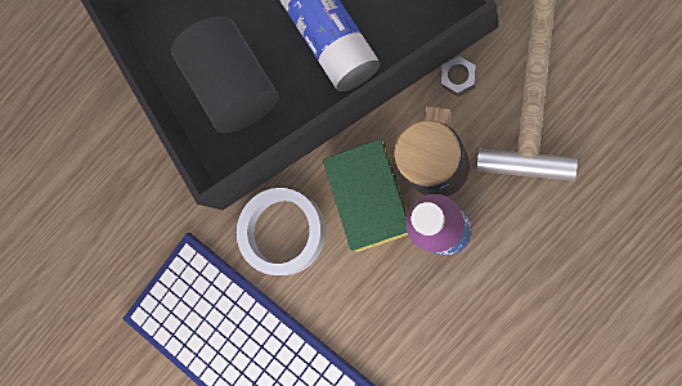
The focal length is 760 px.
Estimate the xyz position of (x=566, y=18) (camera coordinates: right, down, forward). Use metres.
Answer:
(0.265, -0.205, 0.865)

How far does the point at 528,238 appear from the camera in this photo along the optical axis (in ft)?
2.782

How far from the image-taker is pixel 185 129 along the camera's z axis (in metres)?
0.960

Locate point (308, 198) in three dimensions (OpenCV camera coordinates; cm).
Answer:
(-3.8, 0.7, 89.7)

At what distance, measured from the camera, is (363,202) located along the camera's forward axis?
0.865 m

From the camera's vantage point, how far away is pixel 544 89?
844mm

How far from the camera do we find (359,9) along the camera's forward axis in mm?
923

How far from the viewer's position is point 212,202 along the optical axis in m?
0.891

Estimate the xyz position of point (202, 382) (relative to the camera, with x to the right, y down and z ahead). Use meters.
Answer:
(-0.161, 0.222, 0.906)

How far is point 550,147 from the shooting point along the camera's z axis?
0.853 metres

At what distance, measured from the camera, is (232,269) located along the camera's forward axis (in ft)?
3.006

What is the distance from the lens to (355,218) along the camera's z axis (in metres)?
0.865
